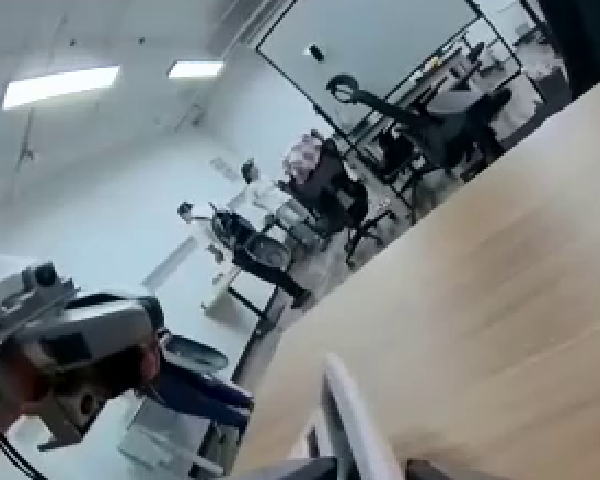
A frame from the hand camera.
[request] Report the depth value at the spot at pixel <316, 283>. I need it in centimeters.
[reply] Estimated at 377.5cm.
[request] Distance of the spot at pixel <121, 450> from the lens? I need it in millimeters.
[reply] About 2336mm.
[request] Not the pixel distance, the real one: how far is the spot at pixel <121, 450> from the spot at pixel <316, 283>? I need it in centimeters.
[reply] It comes to 253.8cm.
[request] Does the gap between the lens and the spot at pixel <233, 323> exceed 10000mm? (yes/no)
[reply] no
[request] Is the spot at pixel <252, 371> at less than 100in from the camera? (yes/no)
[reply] no
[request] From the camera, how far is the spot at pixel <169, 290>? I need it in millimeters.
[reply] Its depth is about 3990mm.
